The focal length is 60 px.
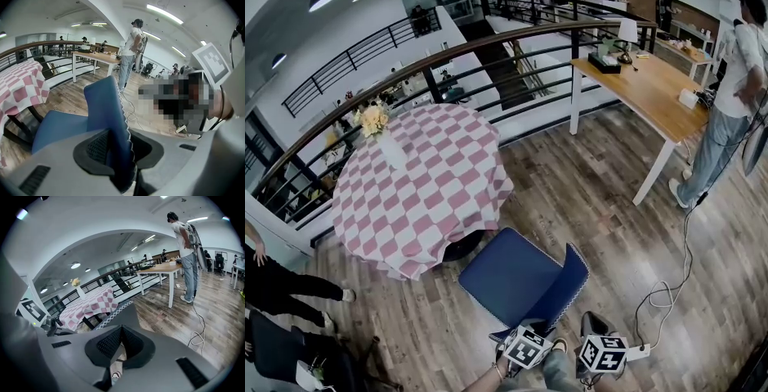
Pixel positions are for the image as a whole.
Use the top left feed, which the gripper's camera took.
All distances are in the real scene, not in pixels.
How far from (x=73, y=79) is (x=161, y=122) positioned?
2.42 meters

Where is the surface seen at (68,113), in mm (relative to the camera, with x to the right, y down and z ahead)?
(-816, 232, 759)

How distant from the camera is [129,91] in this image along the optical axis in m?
1.95

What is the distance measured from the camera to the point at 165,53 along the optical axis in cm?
407.5

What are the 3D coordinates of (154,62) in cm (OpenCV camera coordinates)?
(274.9, -300.6, 469.4)

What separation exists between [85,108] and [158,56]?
6151 mm

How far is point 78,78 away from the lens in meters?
1.54

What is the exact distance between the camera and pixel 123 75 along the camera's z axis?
4.735 ft

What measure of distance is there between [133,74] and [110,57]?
299.0 cm

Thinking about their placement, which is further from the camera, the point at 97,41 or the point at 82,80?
the point at 97,41

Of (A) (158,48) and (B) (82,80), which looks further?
(A) (158,48)

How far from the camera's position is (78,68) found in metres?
1.79

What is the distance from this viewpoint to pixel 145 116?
52.46 inches

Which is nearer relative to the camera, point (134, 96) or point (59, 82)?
point (59, 82)

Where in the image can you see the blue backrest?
(105, 105)

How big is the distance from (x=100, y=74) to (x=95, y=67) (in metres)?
0.34

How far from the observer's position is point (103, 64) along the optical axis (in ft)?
11.72

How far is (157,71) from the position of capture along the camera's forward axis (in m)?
5.04
